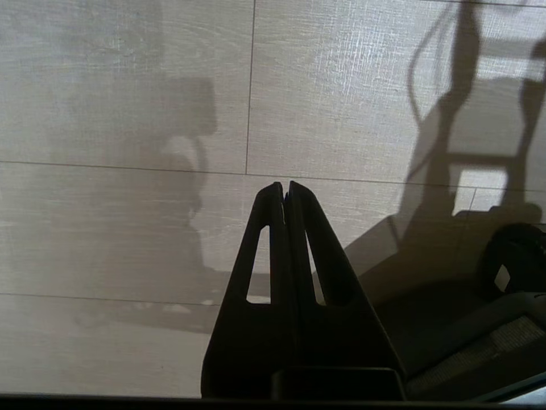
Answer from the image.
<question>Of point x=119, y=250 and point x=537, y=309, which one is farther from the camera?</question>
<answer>That's point x=119, y=250.</answer>
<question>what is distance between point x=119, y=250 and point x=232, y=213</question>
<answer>My estimate is 6.3 inches.</answer>
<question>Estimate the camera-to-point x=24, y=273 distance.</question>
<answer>19.2 inches.</answer>
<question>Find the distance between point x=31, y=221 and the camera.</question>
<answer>Point x=31, y=221 sits about 18.0 inches away.</answer>
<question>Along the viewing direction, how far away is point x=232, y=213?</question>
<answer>Approximately 18.2 inches.</answer>
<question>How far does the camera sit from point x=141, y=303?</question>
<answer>Looks like 20.2 inches.</answer>
